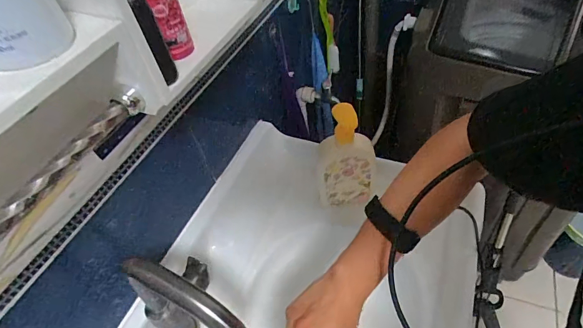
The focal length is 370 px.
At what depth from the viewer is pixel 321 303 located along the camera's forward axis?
1.336 ft

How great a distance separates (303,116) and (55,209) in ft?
1.986

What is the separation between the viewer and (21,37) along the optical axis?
26.7 cm

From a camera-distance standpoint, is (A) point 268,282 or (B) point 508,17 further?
(B) point 508,17

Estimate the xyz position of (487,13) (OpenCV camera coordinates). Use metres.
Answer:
(0.545, -0.419, 0.966)

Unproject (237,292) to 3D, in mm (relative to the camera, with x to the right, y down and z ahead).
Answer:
(-91, 223, 680)

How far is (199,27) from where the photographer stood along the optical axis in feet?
1.865

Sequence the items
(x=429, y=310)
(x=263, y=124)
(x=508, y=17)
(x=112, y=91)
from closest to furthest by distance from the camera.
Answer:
(x=112, y=91) < (x=429, y=310) < (x=263, y=124) < (x=508, y=17)

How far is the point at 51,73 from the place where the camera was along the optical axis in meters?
0.280

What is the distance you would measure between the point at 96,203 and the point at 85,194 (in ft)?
0.070

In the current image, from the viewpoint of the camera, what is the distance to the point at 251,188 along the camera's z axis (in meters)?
0.756

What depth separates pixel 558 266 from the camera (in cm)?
123.3

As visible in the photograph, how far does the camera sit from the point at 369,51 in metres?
1.228

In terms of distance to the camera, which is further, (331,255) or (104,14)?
(331,255)

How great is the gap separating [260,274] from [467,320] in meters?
0.355

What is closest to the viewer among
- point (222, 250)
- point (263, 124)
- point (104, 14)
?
point (104, 14)

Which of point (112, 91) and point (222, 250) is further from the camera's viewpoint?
point (222, 250)

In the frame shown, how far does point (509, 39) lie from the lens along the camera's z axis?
1.023 metres

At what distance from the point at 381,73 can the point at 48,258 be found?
1144 millimetres

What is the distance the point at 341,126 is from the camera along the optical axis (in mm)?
579

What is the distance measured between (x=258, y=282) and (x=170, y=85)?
0.429 m

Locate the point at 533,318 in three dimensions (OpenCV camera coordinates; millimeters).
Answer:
(802, 513, 1184)

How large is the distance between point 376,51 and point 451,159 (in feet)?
3.173
